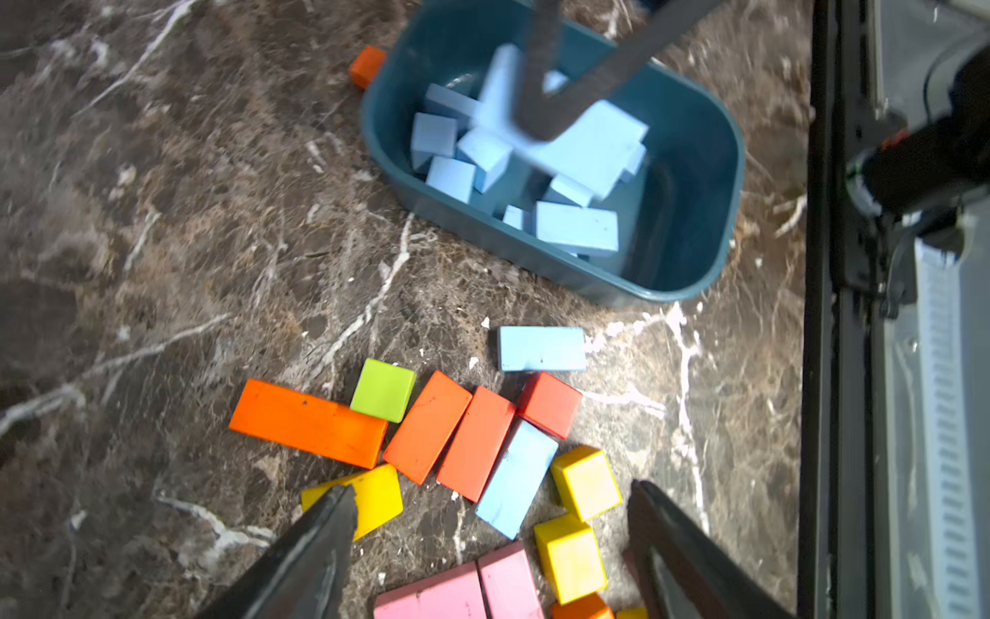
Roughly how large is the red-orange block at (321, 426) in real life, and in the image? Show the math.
Physical size ≈ 8.8 cm
Edge pixels: (238, 403), (381, 444)
Apparent size = √((381 - 238)² + (444 - 403)²) = 149 px
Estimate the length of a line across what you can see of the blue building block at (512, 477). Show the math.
Physical size ≈ 3.0 cm
Edge pixels: (494, 469), (537, 489)
Apparent size = √((537 - 494)² + (489 - 469)²) = 47 px
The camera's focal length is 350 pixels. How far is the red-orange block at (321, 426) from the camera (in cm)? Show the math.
Distance from the camera = focal length · physical size / apparent size = 350 · 8.8 / 149 = 20.7 cm
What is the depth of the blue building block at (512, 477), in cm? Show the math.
Distance from the camera = focal length · physical size / apparent size = 350 · 3.0 / 47 = 22.3 cm
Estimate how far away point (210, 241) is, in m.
0.244
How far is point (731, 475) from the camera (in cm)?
25.0
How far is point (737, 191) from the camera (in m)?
0.230
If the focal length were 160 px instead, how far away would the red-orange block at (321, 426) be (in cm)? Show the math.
Distance from the camera = focal length · physical size / apparent size = 160 · 8.8 / 149 = 9.4 cm
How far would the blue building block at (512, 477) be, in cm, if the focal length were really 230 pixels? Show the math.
Distance from the camera = focal length · physical size / apparent size = 230 · 3.0 / 47 = 14.7 cm
